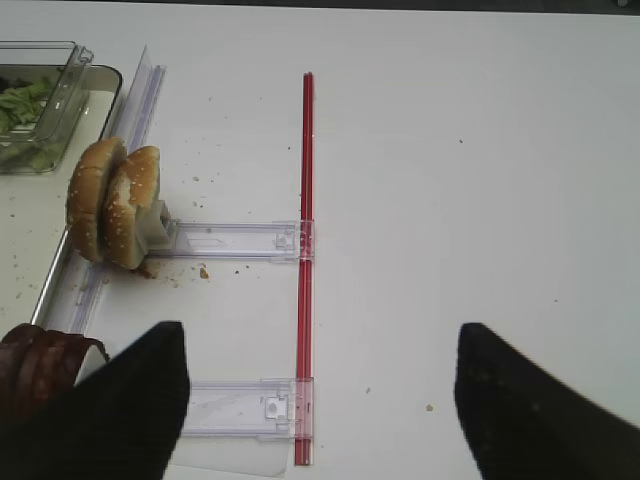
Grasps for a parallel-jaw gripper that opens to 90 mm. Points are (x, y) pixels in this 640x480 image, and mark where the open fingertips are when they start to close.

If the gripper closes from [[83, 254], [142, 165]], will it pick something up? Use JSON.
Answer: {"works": false, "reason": "slips"}

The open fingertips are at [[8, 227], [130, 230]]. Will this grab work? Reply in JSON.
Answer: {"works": false, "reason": "slips"}

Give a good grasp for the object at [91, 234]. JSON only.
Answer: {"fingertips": [[58, 198], [181, 187]]}

